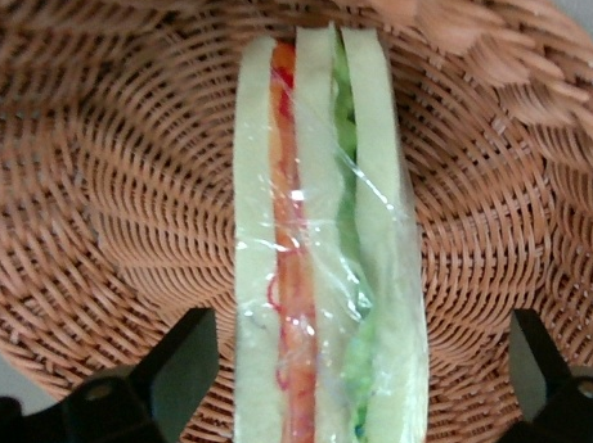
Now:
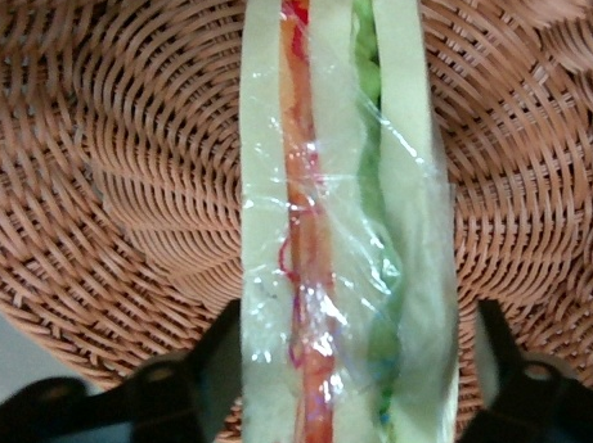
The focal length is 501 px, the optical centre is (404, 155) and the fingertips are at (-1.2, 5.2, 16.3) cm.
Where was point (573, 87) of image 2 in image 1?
[527, 137]
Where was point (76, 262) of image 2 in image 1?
[71, 299]
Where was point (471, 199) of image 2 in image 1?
[441, 236]
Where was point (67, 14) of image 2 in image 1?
[75, 74]
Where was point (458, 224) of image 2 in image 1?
[430, 259]
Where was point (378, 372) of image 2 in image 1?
[353, 392]
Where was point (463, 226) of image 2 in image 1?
[435, 261]
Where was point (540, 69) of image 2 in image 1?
[498, 122]
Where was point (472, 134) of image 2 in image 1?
[440, 178]
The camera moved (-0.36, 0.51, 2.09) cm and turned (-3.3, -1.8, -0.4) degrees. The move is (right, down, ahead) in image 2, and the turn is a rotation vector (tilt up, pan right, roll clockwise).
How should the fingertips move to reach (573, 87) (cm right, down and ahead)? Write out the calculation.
Same point in image 1: (527, 137)
Lens distortion: small
Without the rotation = (527, 137) rotated by (3.3, 1.8, 0.4) degrees = (545, 109)
Disparity in x = 545 - 573 = -28 px
Pixels from centre = 545 - 404 = 141 px
Depth = (focal length * move right - pixels from centre * move ahead) / disparity = (501 * (-0.36) - 141 * 2.09) / (-28) = (-180.36 - 294.69) / (-28) = -475.05 / (-28) = 17.0 cm
Right of the camera = (x - centre x) * depth / focal length = (573 - 404) * 17.0 / 501 = 5.7 cm
Down from the camera = (y - centre y) * depth / focal length = (87 - 155) * 17.0 / 501 = -2.3 cm
Offset = (right, down, depth) - fingertips = (5.7, -2.3, 17.0) - (-1.2, 5.2, 16.3) = (6.9, -7.5, 0.7) cm
Between the fingers? no
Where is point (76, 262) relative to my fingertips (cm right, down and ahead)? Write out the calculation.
Same point in image 1: (71, 299)
Lens distortion: small
Without the rotation = (71, 299) rotated by (3.3, 1.8, 0.4) degrees = (97, 264)
Disparity in x = 97 - 76 = 21 px
Pixels from centre = 97 - 404 = -307 px
Depth = (focal length * move right - pixels from centre * move ahead) / disparity = (501 * (-0.36) - (-307) * 2.09) / 21 = (-180.36 - (-641.63)) / 21 = 461.27 / 21 = 22.0 cm
Right of the camera ≈ -14.6 cm
Down from the camera ≈ 4.8 cm
Offset = (right, down, depth) - fingertips = (-14.6, 4.8, 22.0) - (-1.2, 5.2, 16.3) = (-13.4, -0.4, 5.7) cm
Between the fingers? no
